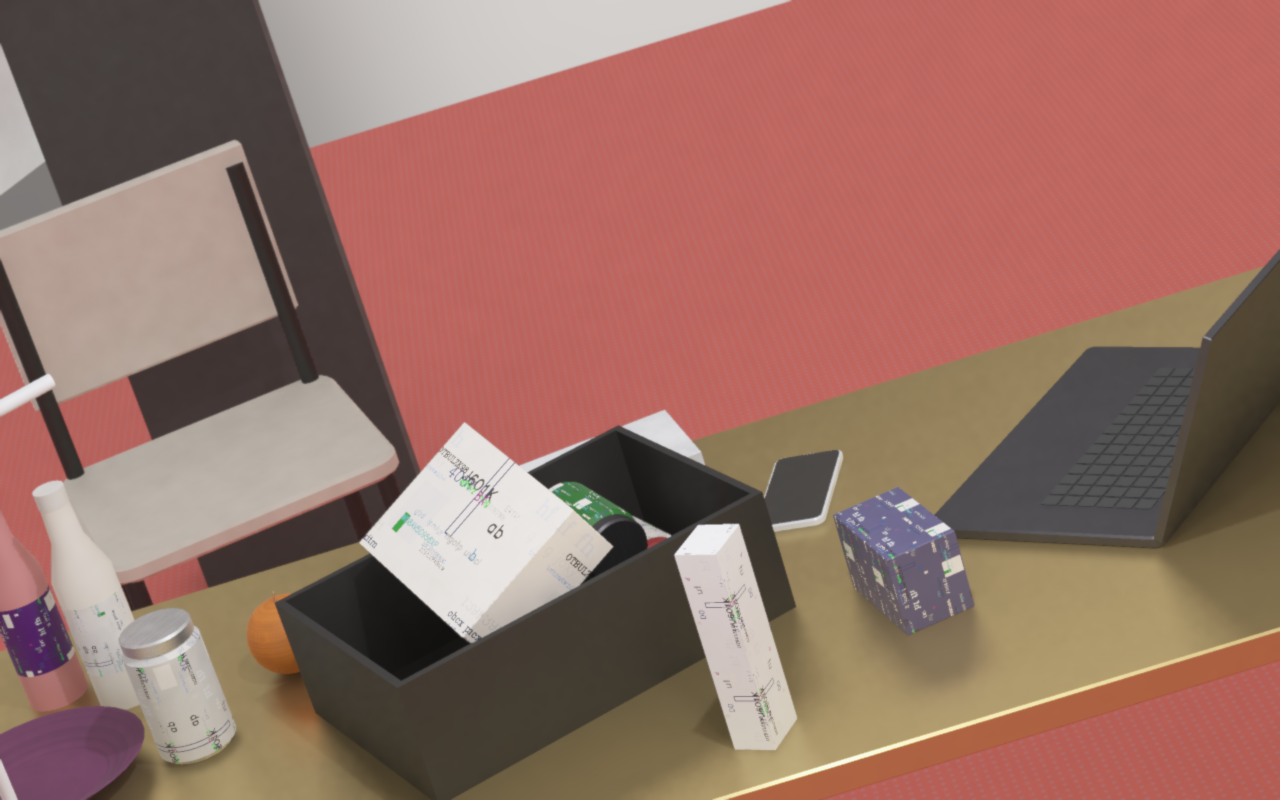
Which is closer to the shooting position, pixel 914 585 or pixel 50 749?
pixel 914 585

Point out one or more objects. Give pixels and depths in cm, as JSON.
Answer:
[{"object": "bottle", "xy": [87, 597], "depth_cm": 294.9}, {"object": "box", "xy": [904, 560], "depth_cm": 267.9}]

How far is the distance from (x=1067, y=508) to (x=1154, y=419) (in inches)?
6.52

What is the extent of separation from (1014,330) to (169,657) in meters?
2.732

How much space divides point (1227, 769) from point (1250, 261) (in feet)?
5.125

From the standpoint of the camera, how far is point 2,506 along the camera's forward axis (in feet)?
19.242

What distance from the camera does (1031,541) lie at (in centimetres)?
279.1

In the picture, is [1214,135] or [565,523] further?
[1214,135]

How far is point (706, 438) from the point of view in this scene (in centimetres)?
318.7

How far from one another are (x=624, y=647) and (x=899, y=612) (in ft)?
0.795

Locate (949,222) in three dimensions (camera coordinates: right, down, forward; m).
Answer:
(0.580, -0.333, 5.824)

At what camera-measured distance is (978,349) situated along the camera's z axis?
5.276 m

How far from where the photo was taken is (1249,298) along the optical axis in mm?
2637

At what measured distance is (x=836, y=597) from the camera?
2802 millimetres

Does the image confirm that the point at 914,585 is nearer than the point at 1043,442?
Yes

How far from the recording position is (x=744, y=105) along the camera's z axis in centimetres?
675.4

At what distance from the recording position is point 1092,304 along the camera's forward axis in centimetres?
531.2

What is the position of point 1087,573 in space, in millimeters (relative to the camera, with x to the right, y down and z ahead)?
(391, 151, 2714)
